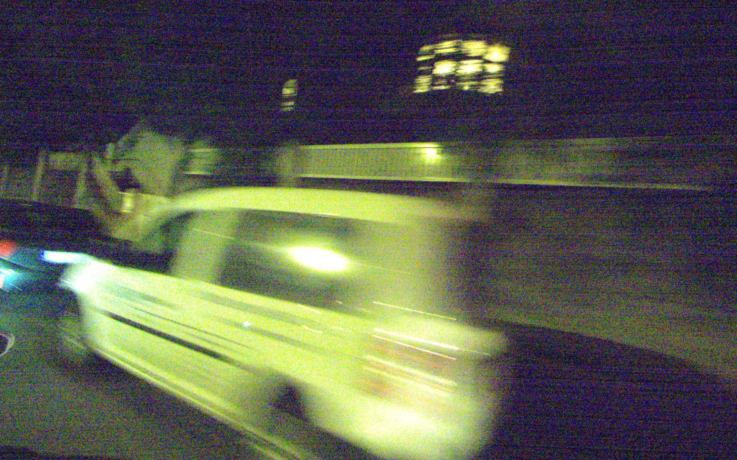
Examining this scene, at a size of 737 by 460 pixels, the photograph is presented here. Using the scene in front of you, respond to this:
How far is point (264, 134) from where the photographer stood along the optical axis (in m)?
8.03

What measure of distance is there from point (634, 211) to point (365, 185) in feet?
13.4

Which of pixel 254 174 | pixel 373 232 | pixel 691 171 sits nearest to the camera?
pixel 373 232

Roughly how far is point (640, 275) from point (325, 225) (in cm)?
427

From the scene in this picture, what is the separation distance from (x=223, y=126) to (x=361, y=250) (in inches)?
295

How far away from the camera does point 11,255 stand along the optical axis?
4.73 meters

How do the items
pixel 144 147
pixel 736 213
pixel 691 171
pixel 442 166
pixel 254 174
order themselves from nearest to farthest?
pixel 736 213
pixel 691 171
pixel 442 166
pixel 254 174
pixel 144 147

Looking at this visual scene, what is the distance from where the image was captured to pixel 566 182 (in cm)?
603

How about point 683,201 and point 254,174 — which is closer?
point 683,201

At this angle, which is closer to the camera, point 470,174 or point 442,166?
point 470,174

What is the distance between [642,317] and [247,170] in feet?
25.3

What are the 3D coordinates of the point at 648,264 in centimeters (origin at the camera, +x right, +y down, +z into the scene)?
(339, 28, 460)

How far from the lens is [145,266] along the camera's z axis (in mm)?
3238

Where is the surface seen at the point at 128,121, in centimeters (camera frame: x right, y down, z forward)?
(-1049, -495, 1641)

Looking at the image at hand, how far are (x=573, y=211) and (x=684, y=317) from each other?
5.52 feet

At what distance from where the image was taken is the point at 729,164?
4.53 meters

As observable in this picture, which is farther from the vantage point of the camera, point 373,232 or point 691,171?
point 691,171

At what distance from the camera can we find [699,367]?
4.26 metres

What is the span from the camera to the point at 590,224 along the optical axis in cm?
496

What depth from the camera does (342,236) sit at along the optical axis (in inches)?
86.4

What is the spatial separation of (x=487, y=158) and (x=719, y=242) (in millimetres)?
2868

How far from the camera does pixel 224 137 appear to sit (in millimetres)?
8340

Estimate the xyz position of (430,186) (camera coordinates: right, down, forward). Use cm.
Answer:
(116, -98, 722)
